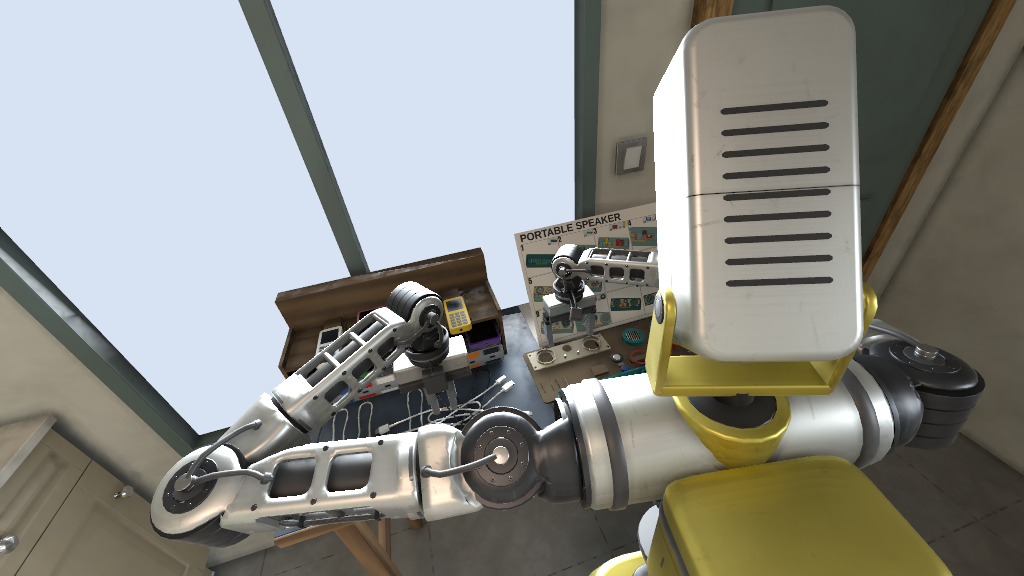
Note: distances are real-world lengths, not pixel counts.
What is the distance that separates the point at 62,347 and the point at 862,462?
1444mm

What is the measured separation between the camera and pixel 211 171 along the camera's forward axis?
2.639 ft

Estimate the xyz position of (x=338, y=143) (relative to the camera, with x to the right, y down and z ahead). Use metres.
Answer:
(-0.381, -0.317, 0.843)

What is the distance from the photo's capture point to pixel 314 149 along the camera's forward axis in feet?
2.598

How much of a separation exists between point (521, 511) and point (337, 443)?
52.53 inches

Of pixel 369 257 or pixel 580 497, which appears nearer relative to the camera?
pixel 580 497

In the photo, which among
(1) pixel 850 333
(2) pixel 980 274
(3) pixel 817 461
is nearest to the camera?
(1) pixel 850 333

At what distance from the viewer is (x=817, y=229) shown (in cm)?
27.3

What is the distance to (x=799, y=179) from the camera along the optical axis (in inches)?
10.77

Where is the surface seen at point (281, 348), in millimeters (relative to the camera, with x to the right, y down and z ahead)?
(-646, 170, 1075)

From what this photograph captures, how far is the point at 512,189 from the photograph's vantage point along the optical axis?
3.329ft

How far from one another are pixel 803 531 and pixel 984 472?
2.011 metres

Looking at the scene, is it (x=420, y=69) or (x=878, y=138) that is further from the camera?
(x=878, y=138)

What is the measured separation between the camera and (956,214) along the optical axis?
1437 mm

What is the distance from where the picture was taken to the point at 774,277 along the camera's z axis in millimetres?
277

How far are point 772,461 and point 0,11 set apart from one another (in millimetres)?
1239

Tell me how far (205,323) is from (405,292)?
0.787 m

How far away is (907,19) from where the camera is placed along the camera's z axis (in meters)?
0.986

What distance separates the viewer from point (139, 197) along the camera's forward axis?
793 millimetres

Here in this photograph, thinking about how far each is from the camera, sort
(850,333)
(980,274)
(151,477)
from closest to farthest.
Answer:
(850,333) < (151,477) < (980,274)

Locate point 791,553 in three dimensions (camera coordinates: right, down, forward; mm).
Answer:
(207, 197, 285)

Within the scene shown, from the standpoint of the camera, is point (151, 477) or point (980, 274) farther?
point (980, 274)

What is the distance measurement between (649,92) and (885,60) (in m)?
0.691
